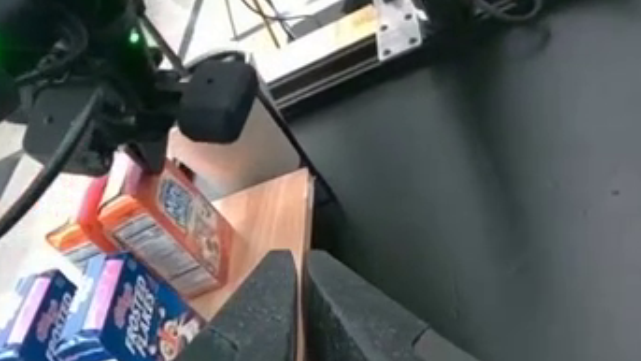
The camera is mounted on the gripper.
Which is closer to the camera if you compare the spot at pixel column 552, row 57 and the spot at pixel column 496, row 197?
the spot at pixel column 496, row 197
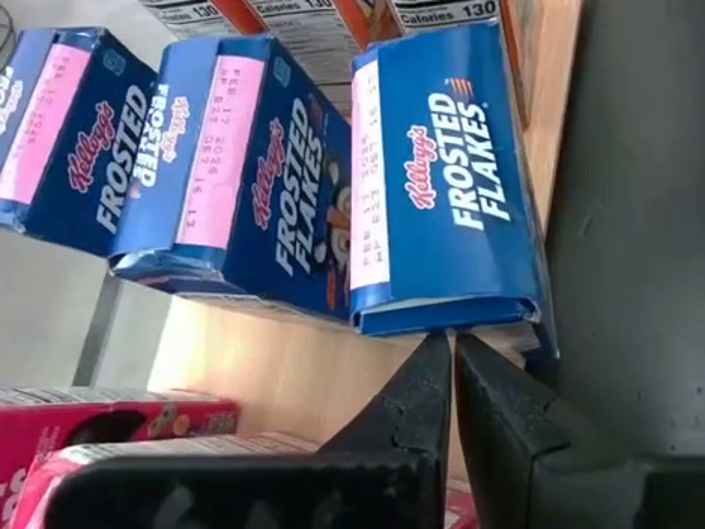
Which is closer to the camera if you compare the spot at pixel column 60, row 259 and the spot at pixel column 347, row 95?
the spot at pixel column 347, row 95
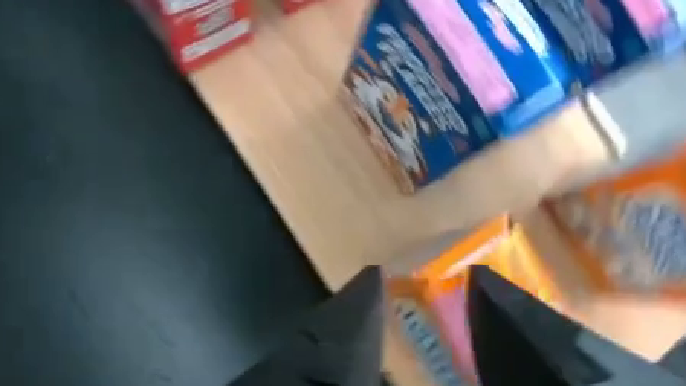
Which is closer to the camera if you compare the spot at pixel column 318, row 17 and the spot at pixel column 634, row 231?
the spot at pixel column 634, row 231
